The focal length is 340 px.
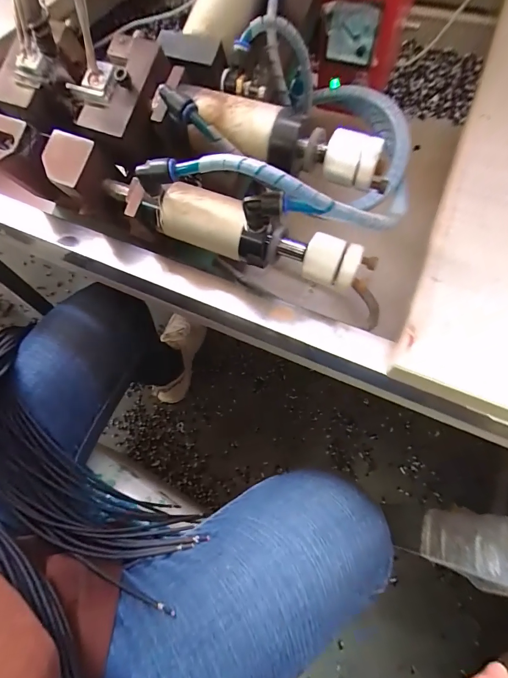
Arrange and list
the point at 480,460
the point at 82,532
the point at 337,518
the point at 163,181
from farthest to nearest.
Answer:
the point at 480,460, the point at 82,532, the point at 337,518, the point at 163,181

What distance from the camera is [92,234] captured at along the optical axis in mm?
273

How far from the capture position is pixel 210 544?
1.018ft

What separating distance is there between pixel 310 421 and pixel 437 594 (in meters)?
0.416

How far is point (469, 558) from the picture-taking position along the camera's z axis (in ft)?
0.952

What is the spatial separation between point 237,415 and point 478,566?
0.644 metres

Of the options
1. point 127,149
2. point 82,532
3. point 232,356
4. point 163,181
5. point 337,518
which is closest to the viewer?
point 163,181

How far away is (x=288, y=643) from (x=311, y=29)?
20.05 inches

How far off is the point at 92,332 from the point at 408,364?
1.114 feet

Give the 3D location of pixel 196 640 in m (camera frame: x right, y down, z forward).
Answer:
(-0.044, 0.228, 0.260)

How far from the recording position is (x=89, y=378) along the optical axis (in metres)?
0.396

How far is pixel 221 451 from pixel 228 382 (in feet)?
0.588

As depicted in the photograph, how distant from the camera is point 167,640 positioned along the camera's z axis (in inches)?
10.44

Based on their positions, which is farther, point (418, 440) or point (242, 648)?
point (418, 440)

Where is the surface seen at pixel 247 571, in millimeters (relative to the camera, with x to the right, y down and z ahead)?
(-5, 185, 272)

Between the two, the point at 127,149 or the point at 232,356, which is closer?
the point at 127,149

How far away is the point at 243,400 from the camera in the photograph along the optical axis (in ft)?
2.932

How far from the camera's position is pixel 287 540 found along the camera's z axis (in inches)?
10.95

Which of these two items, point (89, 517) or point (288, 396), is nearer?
point (89, 517)

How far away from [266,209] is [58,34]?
230 millimetres

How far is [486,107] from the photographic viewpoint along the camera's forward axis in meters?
0.285

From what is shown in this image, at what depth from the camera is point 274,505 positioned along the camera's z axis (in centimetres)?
30.6

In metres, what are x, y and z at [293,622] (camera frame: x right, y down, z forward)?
(0.030, 0.211, 0.255)
